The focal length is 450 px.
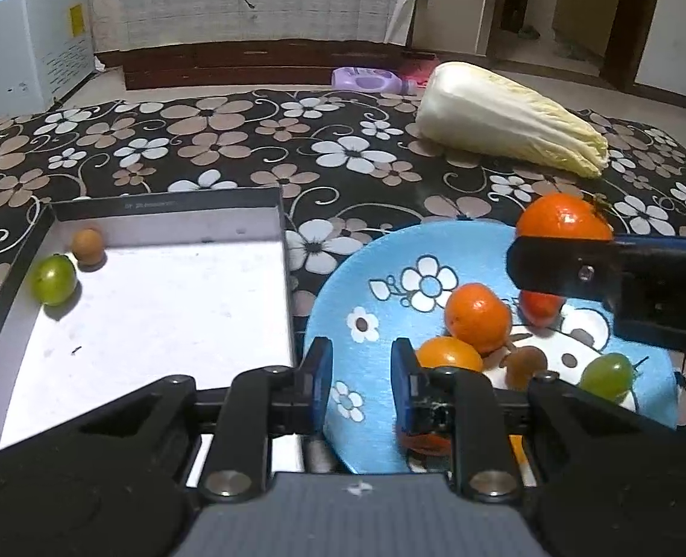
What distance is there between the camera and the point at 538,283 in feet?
0.46

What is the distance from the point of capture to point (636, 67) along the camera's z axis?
80.41 inches

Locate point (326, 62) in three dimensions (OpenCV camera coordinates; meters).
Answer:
(-0.072, -0.847, 1.631)

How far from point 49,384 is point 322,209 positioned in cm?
23.3

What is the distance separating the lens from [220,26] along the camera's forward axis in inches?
58.92

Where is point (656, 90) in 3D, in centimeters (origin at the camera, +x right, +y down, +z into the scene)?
(196.9, -115.0, 213.9)

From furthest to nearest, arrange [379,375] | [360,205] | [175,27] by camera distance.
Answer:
[175,27]
[360,205]
[379,375]

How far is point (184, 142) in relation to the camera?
420mm

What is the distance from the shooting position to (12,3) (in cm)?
109.0

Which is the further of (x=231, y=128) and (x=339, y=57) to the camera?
(x=339, y=57)

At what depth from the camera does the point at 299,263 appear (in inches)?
11.92

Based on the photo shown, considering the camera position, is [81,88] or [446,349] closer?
[446,349]

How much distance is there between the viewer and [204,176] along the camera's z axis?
37.6 centimetres

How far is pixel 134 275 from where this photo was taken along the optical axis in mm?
281

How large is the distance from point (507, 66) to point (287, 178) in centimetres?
231.8

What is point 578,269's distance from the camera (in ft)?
0.39

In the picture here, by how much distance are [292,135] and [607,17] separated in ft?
9.84

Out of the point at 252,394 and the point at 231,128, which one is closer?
the point at 252,394

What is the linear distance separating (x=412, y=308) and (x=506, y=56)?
2621mm

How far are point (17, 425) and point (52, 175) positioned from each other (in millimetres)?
278

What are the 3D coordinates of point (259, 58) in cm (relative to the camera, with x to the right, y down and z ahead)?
(-33.8, -85.8, 160.6)

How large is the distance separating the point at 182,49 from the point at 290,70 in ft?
1.50

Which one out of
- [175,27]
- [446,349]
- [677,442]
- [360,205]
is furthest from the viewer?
[175,27]
